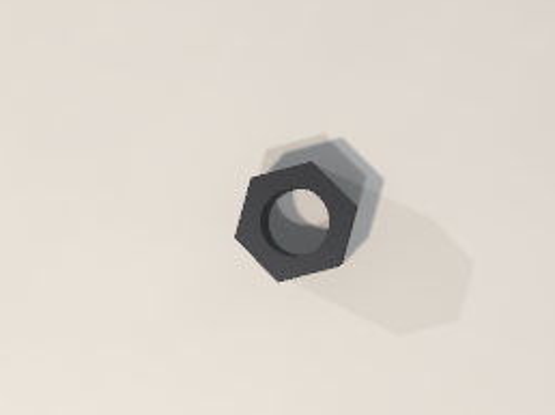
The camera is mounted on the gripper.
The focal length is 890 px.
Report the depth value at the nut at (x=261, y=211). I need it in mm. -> Approx. 314 mm
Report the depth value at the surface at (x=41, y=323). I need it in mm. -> Approx. 346 mm
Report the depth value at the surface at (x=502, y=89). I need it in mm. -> Approx. 323 mm
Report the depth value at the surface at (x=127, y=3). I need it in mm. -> Approx. 344 mm
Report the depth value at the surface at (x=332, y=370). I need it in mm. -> Approx. 330 mm
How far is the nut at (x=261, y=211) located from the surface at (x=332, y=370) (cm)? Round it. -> Approx. 7 cm
